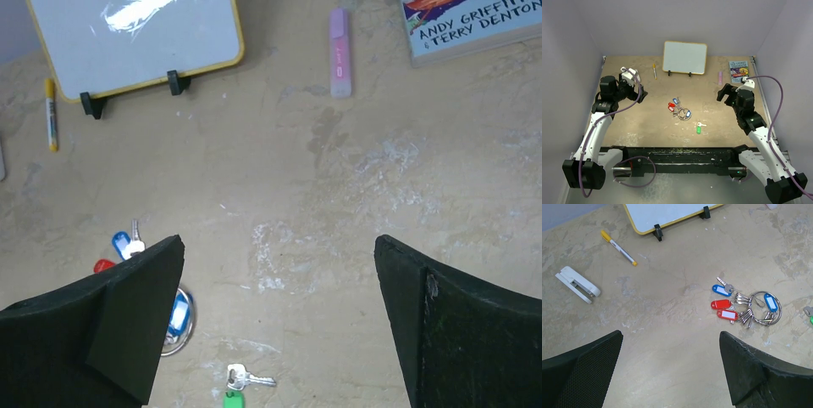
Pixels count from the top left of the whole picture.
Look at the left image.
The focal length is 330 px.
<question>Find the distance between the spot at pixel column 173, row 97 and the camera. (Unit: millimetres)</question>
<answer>About 471 millimetres from the camera.</answer>
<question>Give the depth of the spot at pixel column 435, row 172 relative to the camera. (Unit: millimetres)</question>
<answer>The depth is 334 millimetres.</answer>
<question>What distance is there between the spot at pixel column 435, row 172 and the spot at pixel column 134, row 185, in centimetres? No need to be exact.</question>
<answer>They're about 37 centimetres apart.</answer>
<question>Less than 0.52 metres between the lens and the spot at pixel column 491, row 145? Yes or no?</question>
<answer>yes</answer>
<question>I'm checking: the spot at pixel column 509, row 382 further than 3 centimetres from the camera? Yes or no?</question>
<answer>yes</answer>
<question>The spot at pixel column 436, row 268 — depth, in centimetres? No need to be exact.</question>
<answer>Maybe 10 centimetres.</answer>
